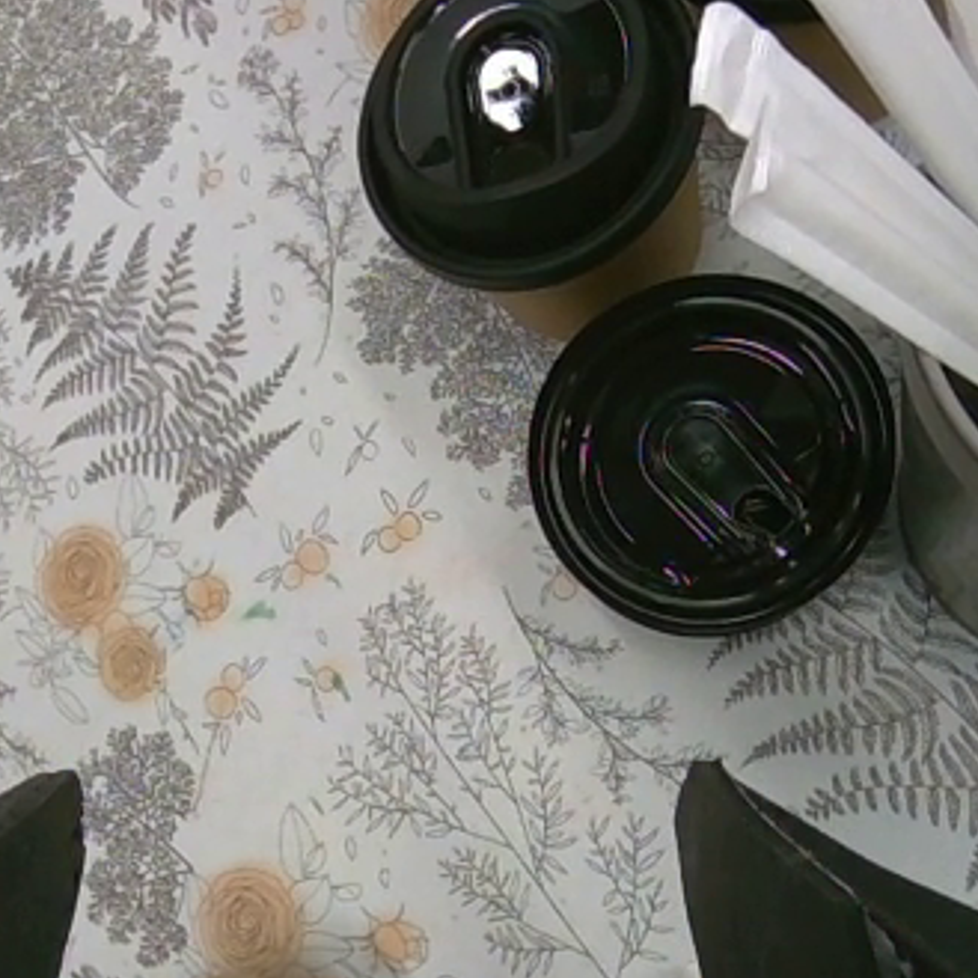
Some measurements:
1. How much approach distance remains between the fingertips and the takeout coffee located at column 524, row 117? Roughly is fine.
roughly 19 centimetres
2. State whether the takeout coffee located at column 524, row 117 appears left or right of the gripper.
right
